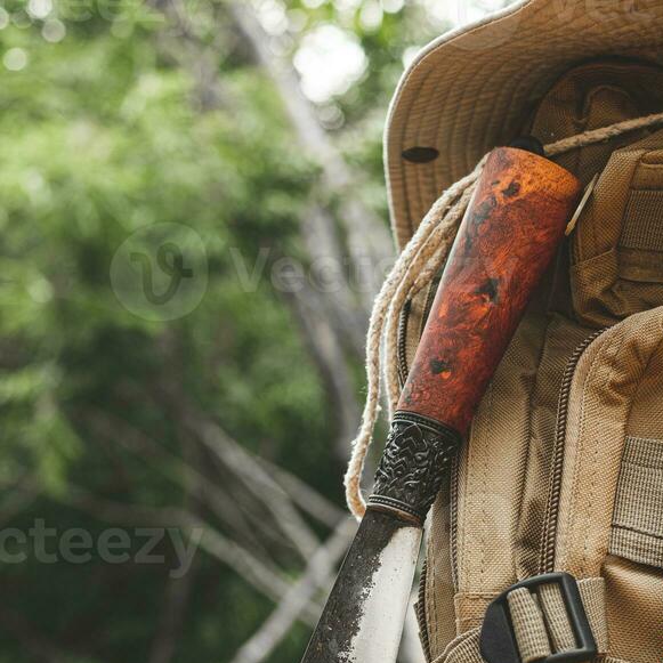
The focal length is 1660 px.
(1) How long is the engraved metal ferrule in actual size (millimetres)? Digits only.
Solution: 33
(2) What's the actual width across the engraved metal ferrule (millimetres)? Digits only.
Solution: 21
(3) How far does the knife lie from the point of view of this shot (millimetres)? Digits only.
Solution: 529
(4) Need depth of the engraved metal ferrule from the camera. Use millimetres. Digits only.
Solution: 540
